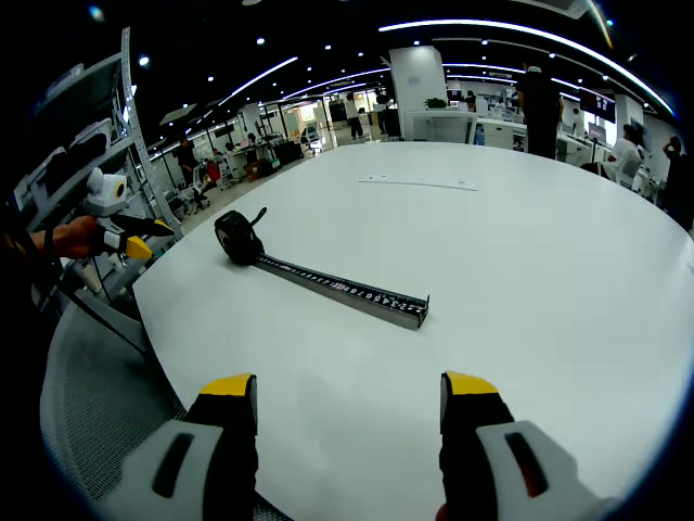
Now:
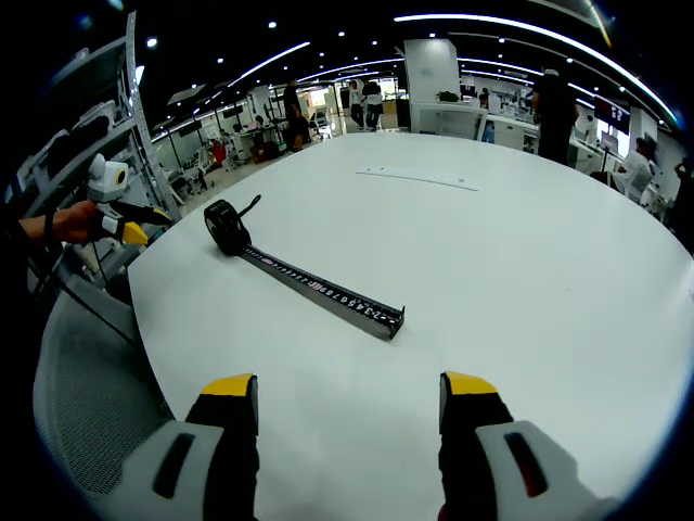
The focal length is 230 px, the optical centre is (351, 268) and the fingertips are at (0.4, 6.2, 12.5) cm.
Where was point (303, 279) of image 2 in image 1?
[324, 281]
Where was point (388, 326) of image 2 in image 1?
[416, 315]
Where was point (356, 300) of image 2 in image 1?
[381, 295]
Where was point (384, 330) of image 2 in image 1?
[411, 320]
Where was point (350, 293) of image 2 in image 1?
[374, 289]
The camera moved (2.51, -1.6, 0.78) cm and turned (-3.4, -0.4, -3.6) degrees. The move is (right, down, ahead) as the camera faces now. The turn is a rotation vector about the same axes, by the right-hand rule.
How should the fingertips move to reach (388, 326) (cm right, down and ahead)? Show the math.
Same point in image 1: (416, 315)
Lens distortion: too large to triangulate
Estimated depth ≈ 19.3 cm
Right of the camera ≈ 3.2 cm
Down from the camera ≈ 5.0 cm
From the fingertips = (right, down, depth) - fingertips = (3.2, 5.0, 19.3) - (0.4, 6.2, 12.5) = (2.8, -1.2, 6.8) cm
Between the fingers? no
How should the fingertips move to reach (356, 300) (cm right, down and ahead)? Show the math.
Same point in image 1: (381, 295)
Lens distortion: small
Corrected for the turn = (381, 295) rotated by (3.4, 0.4, 3.6) degrees = (381, 283)
Parallax in x = 381 - 356 = 25 px
Pixels from centre = 381 - 351 = 30 px
Depth = (focal length × move right - pixels from centre × move ahead) / parallax = (230 × 2.51 - 30 × 0.78) / 25 = (577.3 - 23.4) / 25 = 553.9 / 25 = 22.2 cm
Right of the camera = (x - centre x) × depth / focal length = (356 - 351) × 22.2 / 230 = 0.5 cm
Down from the camera = (y - centre y) × depth / focal length = (300 - 268) × 22.2 / 230 = 3.1 cm
From the fingertips = (right, down, depth) - fingertips = (0.5, 3.1, 22.2) - (0.4, 6.2, 12.5) = (0.1, -3.1, 9.7) cm
Between the fingers? no
